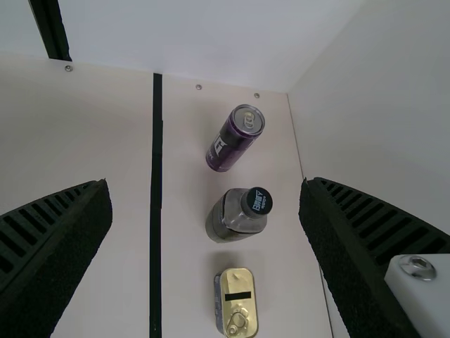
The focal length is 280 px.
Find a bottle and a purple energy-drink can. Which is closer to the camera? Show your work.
Bottle: pixel (238, 216), depth ≈ 37.8 cm
Purple energy-drink can: pixel (242, 127), depth ≈ 41.7 cm
Comparison: 37.8 < 41.7
Closer: bottle
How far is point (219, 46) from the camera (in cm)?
53.8
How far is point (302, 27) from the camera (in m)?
0.510
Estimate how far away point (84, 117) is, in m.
0.499
